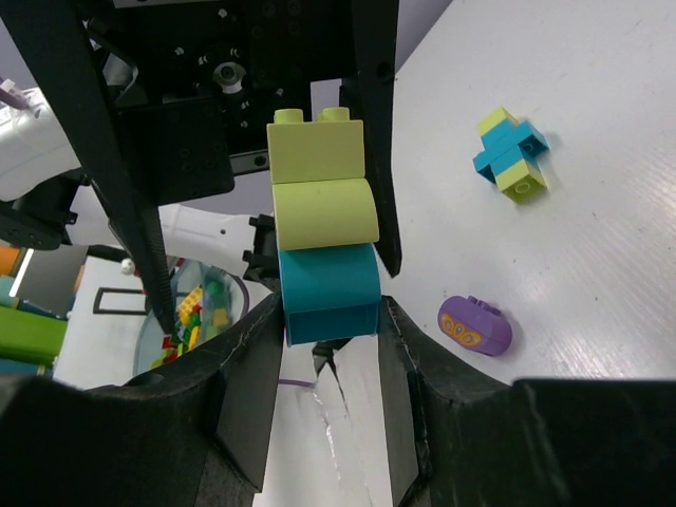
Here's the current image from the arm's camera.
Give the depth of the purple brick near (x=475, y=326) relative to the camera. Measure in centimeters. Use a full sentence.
The distance from the camera to the purple brick near (x=475, y=326) is 36.4 centimeters.
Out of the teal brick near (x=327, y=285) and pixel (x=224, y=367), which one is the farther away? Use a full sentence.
Ranking the teal brick near (x=327, y=285) and pixel (x=224, y=367) by depth, the farther comes out as the teal brick near (x=327, y=285).
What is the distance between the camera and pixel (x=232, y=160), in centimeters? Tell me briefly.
Looking through the camera, pixel (x=232, y=160) is about 20.2 centimeters away.
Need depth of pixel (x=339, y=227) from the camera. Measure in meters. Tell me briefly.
Pixel (x=339, y=227) lies at roughly 0.131 meters from the camera.
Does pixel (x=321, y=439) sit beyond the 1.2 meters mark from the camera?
No
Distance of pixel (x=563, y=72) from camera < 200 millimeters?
No
